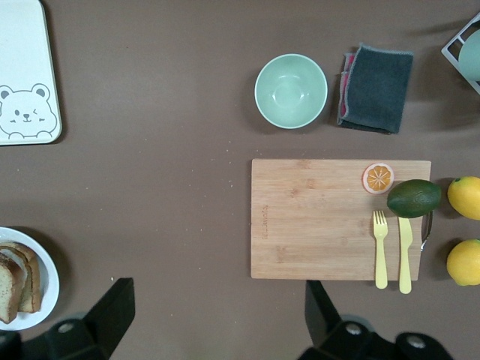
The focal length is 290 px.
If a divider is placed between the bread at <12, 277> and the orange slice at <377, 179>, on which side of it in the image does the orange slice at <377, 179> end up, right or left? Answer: right
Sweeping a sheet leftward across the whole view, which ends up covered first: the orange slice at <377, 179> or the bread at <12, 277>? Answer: the orange slice
